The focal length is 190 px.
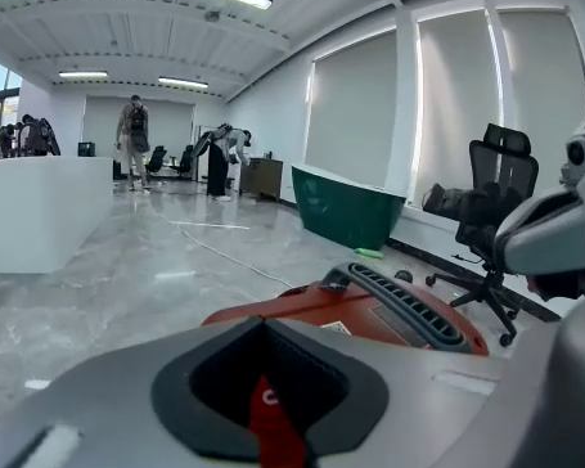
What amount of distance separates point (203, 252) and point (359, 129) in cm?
236.5

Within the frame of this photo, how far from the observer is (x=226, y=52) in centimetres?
282.1

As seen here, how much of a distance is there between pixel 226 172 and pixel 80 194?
87.11 inches

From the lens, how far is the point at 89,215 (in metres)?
0.925

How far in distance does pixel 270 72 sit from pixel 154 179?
448.7cm

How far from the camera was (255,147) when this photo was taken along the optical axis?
4107 mm

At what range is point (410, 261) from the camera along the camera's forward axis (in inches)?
63.80

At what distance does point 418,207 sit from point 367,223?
78.6 centimetres

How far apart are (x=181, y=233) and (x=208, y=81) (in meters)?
4.798

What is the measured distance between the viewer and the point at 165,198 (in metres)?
2.476

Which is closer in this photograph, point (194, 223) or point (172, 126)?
point (194, 223)

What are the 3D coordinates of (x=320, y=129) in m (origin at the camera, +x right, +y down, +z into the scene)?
(0.473, -1.602, 2.768)

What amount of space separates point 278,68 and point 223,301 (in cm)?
441.9

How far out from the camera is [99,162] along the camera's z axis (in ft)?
3.507

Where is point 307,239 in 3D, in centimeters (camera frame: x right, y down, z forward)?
(13.9, 5.2, 174.7)

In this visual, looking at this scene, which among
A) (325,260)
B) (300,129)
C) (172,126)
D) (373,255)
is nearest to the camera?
(325,260)

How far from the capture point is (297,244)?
5.179 ft

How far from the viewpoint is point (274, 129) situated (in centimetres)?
353.9

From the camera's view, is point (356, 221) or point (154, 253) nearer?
point (154, 253)

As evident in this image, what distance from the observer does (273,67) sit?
3.167m

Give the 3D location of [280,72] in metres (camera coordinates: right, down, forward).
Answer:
(-0.121, -3.217, 3.163)

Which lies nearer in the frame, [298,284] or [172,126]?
[298,284]

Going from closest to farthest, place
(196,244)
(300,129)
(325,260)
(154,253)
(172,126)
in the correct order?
(154,253) → (196,244) → (325,260) → (300,129) → (172,126)
